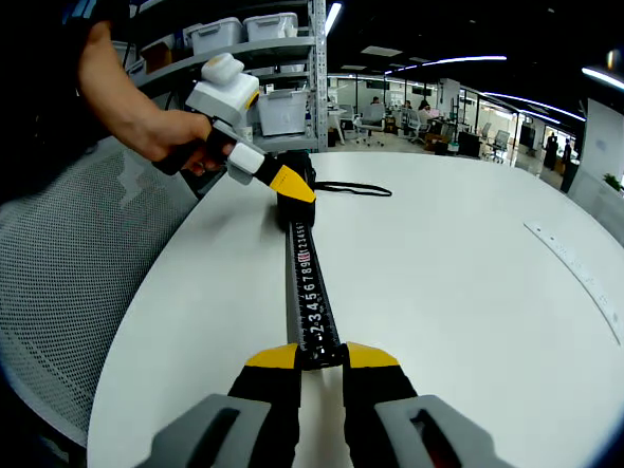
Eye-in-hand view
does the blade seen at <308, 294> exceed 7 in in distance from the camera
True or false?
false
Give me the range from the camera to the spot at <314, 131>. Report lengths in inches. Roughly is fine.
45
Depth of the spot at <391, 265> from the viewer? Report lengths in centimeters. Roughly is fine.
21
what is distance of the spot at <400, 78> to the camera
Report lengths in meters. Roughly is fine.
4.71
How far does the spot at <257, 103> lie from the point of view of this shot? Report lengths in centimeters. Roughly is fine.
107
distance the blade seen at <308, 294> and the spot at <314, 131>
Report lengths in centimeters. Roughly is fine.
118
